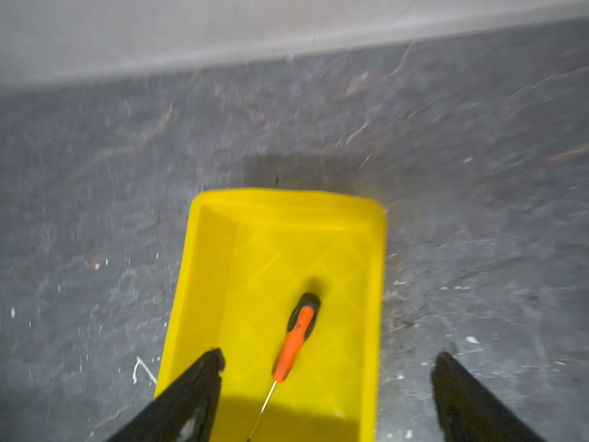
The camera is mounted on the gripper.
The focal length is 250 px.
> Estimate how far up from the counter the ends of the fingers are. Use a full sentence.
To bring its tips level with the counter, the hand must descend 16.8 centimeters.
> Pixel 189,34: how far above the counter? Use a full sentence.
Measured up from the counter, pixel 189,34 is at 2.0 centimeters.
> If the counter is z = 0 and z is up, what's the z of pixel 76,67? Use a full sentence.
Relative to the counter, the height of pixel 76,67 is 0.0 centimeters.
